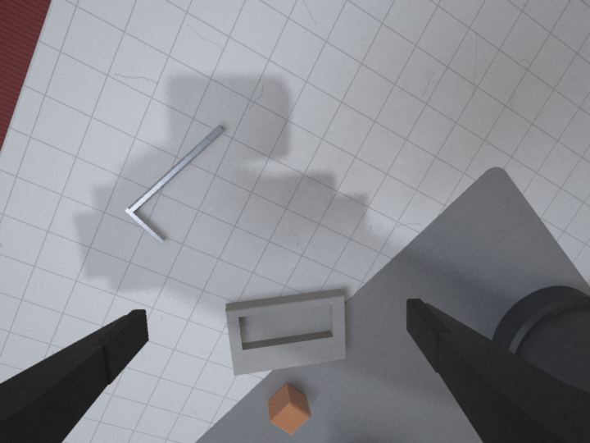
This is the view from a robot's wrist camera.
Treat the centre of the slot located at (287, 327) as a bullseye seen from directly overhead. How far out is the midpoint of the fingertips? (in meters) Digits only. 0.06
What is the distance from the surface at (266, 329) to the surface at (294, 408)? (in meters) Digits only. 0.06
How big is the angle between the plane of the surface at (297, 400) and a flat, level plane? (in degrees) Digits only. 89
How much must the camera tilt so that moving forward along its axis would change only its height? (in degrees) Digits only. 19
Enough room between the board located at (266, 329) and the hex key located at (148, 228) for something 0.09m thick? Nope
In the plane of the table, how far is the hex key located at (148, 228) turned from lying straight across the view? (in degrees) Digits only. 40
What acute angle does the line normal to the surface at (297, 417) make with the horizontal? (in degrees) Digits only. 90
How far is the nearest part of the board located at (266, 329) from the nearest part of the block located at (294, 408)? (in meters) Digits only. 0.02
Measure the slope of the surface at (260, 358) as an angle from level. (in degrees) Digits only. 0
